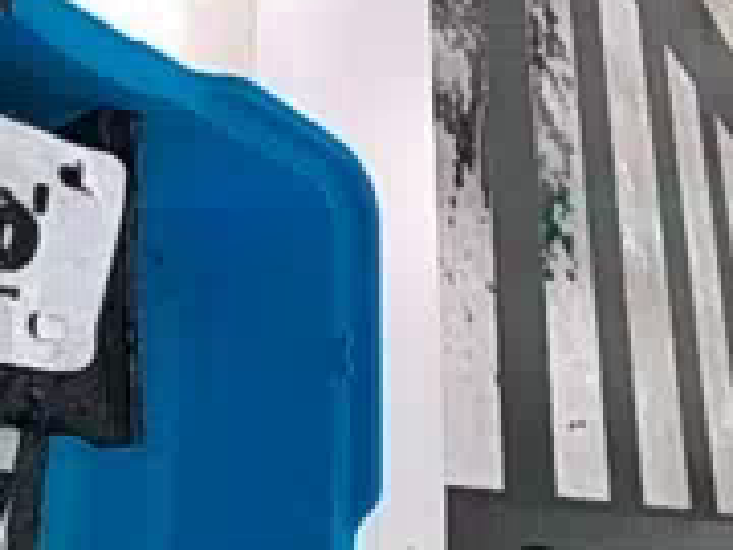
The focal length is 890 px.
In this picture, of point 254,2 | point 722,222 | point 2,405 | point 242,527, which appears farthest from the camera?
point 722,222

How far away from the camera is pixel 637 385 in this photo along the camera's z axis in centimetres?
315.9

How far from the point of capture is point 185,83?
0.826ft

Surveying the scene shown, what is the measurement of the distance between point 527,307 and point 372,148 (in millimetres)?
2087

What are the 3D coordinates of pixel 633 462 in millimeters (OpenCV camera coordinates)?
(876, 618, 2999)

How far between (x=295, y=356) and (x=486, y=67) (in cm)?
235.9

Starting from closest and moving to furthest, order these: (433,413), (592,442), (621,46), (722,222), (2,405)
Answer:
(2,405), (433,413), (592,442), (621,46), (722,222)

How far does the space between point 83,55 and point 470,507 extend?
1.943 meters

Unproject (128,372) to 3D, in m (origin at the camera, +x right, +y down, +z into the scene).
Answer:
(-0.061, 0.025, 0.224)

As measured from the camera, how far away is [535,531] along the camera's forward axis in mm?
2314

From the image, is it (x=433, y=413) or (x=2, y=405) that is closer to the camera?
(x=2, y=405)

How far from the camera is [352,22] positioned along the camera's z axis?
0.467 meters

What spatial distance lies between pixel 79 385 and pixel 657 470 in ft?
10.652

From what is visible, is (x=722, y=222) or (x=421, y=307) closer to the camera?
(x=421, y=307)

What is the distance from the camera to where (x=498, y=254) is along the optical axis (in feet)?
7.889

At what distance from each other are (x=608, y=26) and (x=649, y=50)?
0.546m

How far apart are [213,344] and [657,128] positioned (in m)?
3.961

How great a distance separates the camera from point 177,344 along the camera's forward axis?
311 mm

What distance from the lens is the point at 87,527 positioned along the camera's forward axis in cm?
28.0

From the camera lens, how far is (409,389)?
1.495 feet

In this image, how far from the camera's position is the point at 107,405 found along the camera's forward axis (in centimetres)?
21.8

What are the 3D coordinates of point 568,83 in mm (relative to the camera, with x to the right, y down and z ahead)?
(698, -672, 3101)

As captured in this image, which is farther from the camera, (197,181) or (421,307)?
(421,307)
